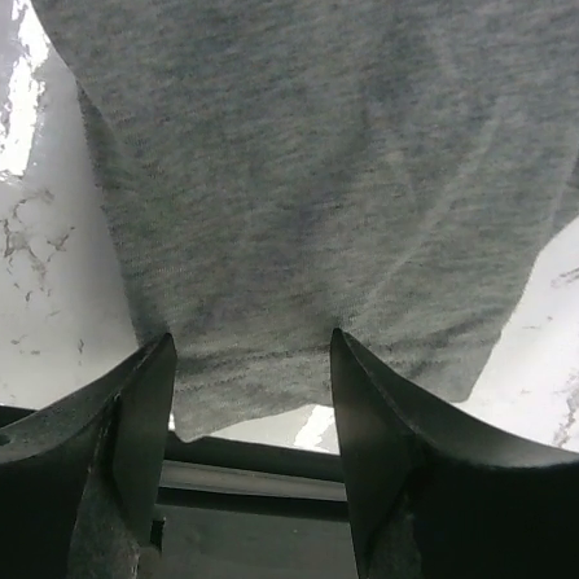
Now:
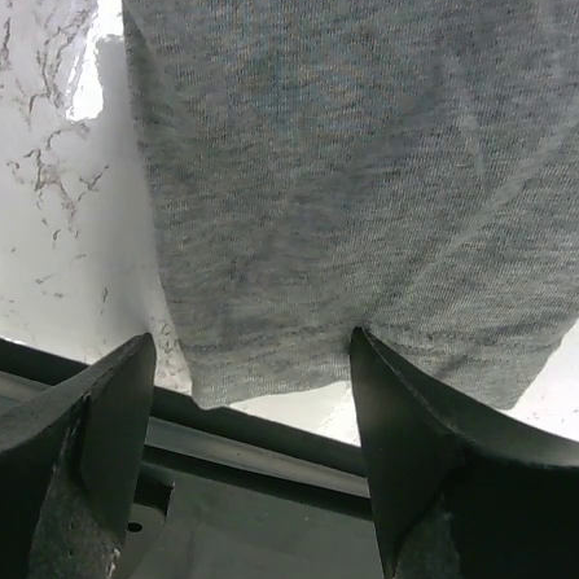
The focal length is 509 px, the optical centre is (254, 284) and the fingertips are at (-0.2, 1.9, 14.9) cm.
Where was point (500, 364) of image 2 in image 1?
[454, 363]
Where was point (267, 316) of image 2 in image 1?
[234, 345]
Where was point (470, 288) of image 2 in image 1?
[418, 298]
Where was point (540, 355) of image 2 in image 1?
[486, 348]
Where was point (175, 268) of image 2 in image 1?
[143, 310]
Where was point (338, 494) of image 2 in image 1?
[321, 502]
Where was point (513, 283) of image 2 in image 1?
[454, 289]
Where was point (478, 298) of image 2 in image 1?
[426, 306]
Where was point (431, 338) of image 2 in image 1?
[391, 350]
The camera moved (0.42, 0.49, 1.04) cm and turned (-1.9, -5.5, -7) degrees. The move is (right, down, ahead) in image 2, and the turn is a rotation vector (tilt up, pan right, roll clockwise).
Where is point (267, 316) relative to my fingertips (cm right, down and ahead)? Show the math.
In image 1: (234, 345)
Lens distortion: small, but there's too little parallax to triangulate reliably
Depth by eye ≈ 14.2 cm
Right of the camera = (x - centre x) × depth / focal length = (267 - 254) × 14.2 / 509 = 0.4 cm
Down from the camera = (y - centre y) × depth / focal length = (316 - 284) × 14.2 / 509 = 0.9 cm
Offset = (right, down, depth) - fingertips = (0.4, 0.9, 14.2) - (-0.2, 1.9, 14.9) = (0.6, -1.0, -0.7) cm
Would the fingertips close on that exact spot? maybe
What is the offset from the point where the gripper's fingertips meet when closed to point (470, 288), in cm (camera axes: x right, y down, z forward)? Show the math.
In image 1: (418, 298)
Lens distortion: small
Without the rotation = (418, 298) rotated by (1.9, 5.5, 7) degrees = (471, 305)
Parallax in y = 305 - 288 = 17 px
Pixels from centre = 305 - 284 = 21 px
Depth = (focal length × move down - pixels from centre × move ahead) / parallax = (509 × 0.49 - 21 × 1.04) / 17 = (249.41 - 21.84) / 17 = 227.57 / 17 = 13.4 cm
Right of the camera = (x - centre x) × depth / focal length = (470 - 254) × 13.4 / 509 = 5.7 cm
Down from the camera = (y - centre y) × depth / focal length = (288 - 284) × 13.4 / 509 = 0.1 cm
Offset = (right, down, depth) - fingertips = (5.7, 0.1, 13.4) - (-0.2, 1.9, 14.9) = (5.9, -1.8, -1.5) cm
Would the fingertips close on that exact spot? no
